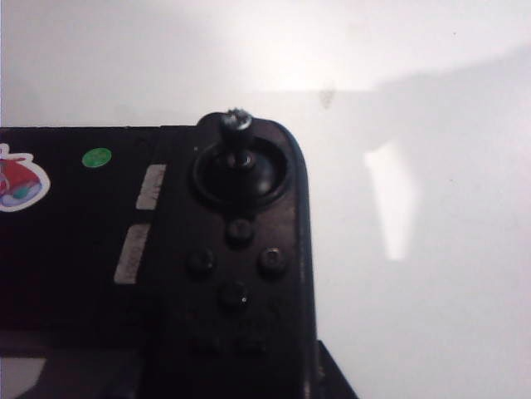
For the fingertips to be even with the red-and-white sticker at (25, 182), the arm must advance 4.5 cm.
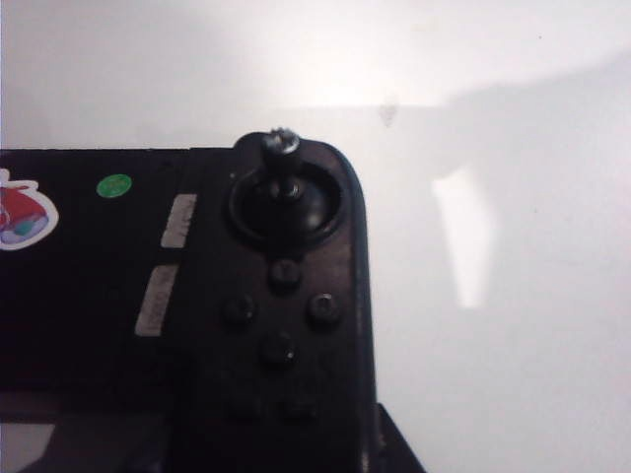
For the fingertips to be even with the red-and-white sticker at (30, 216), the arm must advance 4.5 cm.
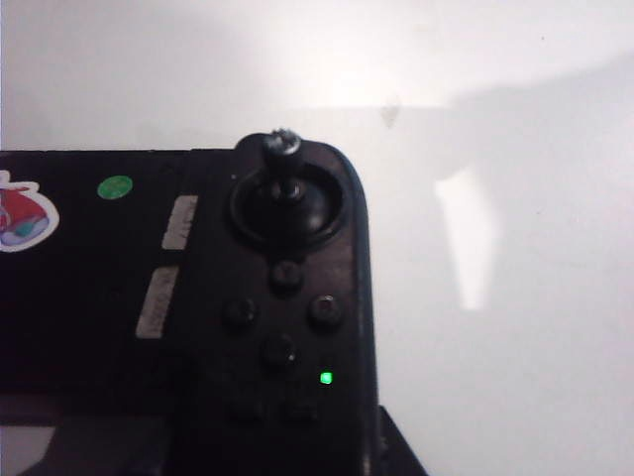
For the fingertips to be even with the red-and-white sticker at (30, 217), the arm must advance 4.5 cm.
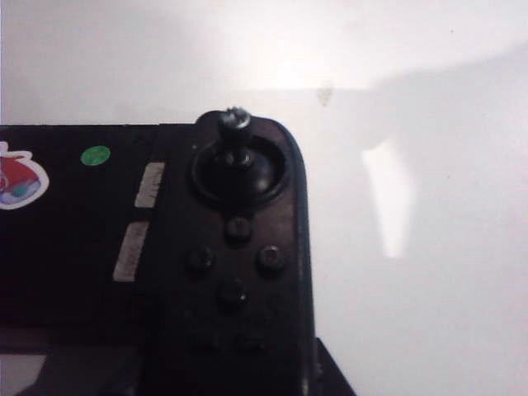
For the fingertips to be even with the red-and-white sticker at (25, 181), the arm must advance 4.5 cm.
